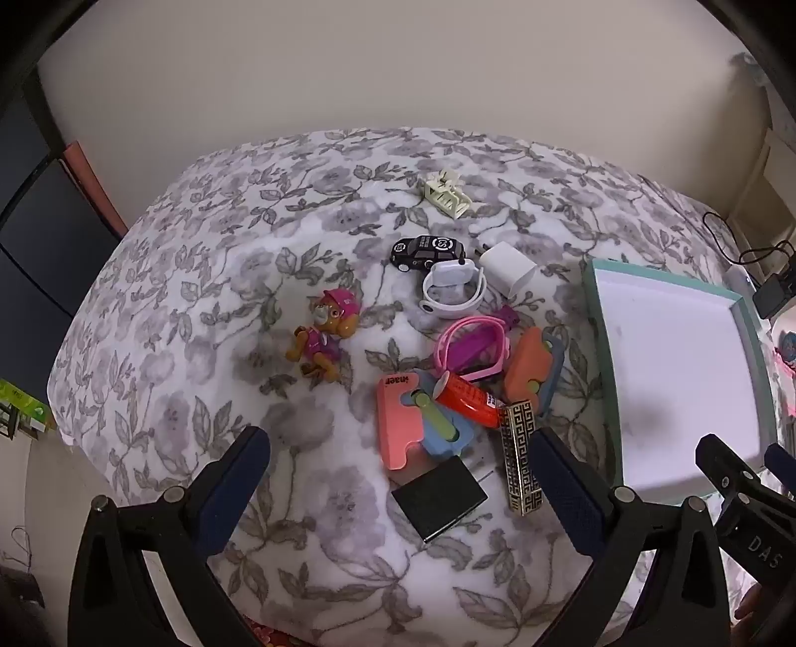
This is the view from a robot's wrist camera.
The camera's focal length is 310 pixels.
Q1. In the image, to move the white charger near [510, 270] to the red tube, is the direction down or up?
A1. Down.

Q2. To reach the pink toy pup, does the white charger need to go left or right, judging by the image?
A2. Left.

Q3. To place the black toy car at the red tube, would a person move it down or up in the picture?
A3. Down.

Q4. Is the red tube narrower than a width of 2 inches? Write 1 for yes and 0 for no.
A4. 1

